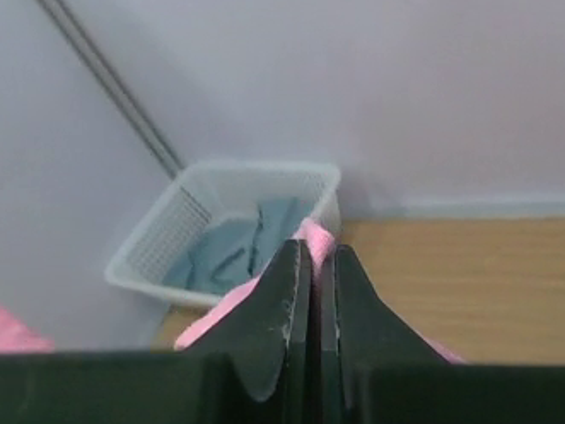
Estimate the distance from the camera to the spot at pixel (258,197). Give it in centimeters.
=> 111.1 cm
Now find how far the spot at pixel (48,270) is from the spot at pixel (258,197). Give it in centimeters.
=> 33.8 cm
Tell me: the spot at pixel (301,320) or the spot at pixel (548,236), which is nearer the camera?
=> The spot at pixel (301,320)
